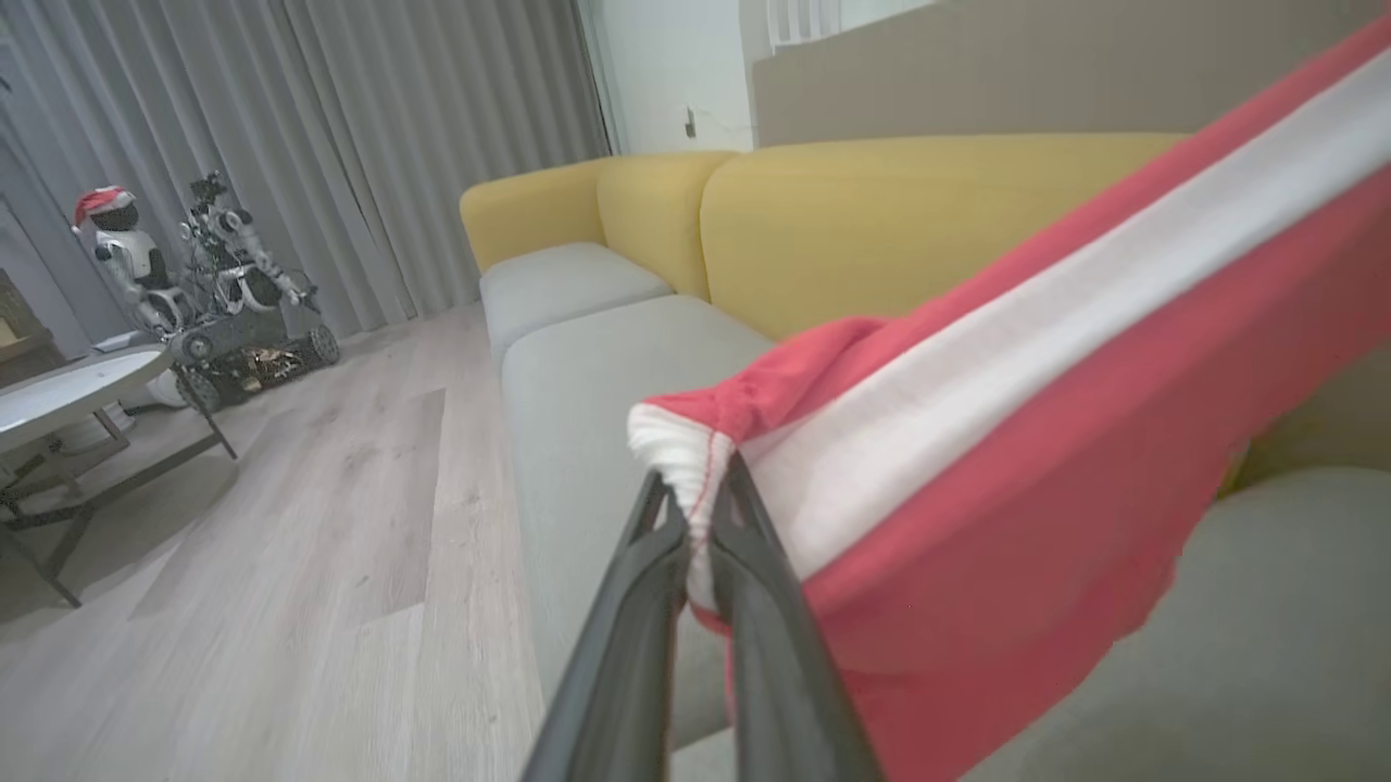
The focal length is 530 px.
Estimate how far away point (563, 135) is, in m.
3.188
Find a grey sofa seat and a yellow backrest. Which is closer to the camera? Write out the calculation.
Grey sofa seat: at (615, 284), depth ≈ 168.2 cm
Yellow backrest: at (852, 226), depth ≈ 82.8 cm
Comparison: 82.8 < 168.2
Closer: yellow backrest
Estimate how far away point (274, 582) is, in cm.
122.0
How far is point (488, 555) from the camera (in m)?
1.189
